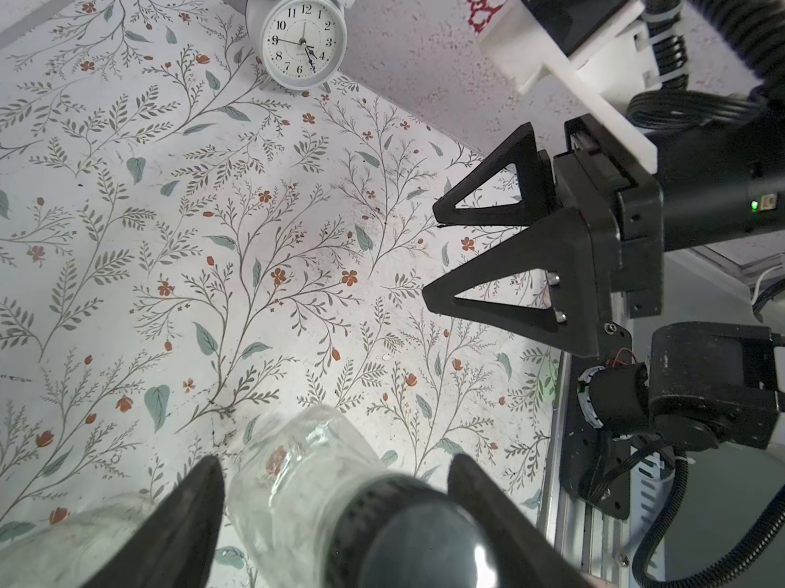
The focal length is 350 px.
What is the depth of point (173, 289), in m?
0.317
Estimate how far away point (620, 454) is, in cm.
35.6
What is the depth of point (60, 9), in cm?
40.8
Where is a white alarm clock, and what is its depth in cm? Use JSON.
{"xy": [298, 1], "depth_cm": 35.5}
